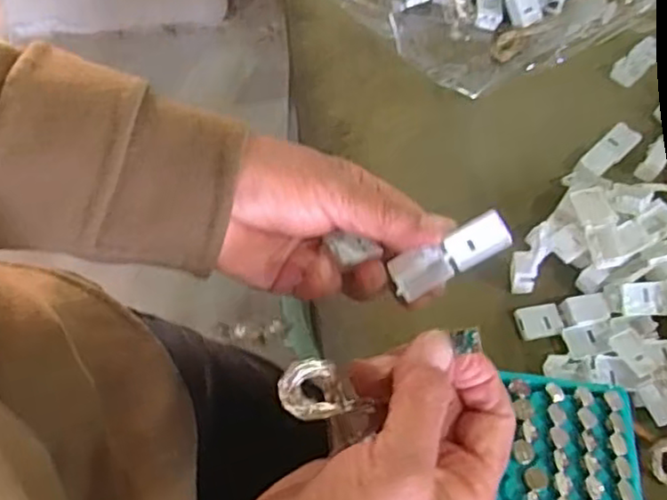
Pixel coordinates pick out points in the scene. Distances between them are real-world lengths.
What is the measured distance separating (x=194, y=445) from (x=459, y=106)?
29.8cm

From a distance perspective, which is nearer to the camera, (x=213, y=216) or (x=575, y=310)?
(x=213, y=216)

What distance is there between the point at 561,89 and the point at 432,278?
0.253 meters

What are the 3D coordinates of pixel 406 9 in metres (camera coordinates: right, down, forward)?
(0.055, -0.180, 0.497)

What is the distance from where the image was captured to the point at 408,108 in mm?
464

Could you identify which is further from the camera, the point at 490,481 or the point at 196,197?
the point at 196,197

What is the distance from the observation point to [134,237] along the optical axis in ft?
0.973

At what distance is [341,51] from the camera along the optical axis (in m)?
0.481

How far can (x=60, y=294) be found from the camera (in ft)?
1.476

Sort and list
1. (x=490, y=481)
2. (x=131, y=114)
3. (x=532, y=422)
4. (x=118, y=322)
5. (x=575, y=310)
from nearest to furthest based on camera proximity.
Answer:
(x=490, y=481)
(x=131, y=114)
(x=532, y=422)
(x=575, y=310)
(x=118, y=322)

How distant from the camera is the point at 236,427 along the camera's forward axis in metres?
0.468

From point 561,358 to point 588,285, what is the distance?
5.0 cm

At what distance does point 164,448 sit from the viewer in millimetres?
428

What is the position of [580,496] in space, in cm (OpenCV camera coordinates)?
(12.1, 12.1, 32.7)

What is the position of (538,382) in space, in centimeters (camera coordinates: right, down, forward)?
(10.8, 7.0, 35.2)

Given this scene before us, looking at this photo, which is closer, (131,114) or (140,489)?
(131,114)

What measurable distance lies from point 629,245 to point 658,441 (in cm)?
11.2

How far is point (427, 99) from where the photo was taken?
47.0cm

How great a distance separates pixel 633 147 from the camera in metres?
0.456

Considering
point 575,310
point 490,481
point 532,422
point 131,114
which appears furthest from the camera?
point 575,310

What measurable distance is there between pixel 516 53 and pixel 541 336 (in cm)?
21.8

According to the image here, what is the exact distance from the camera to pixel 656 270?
39.5cm

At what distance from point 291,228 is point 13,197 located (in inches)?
4.59
